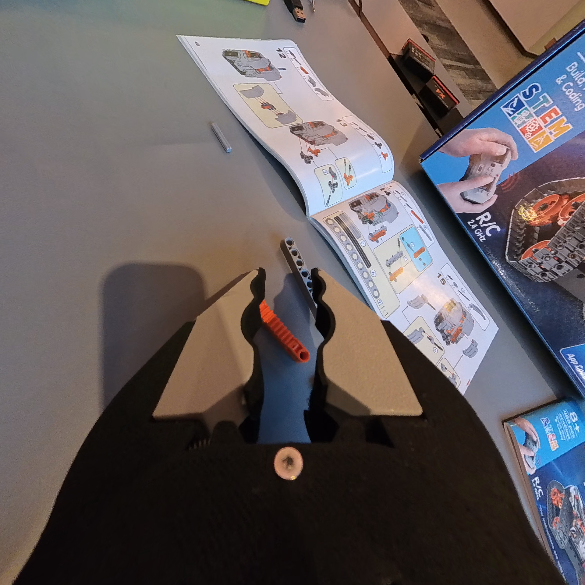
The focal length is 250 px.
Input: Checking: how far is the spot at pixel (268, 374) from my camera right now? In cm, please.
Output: 14.1
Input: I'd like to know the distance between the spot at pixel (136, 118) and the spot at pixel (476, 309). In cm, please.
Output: 31.8
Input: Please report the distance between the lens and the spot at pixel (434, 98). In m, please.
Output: 0.356
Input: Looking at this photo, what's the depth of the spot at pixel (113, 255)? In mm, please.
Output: 128
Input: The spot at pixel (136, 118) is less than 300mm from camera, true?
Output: Yep.
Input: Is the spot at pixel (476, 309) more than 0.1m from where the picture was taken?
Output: Yep.
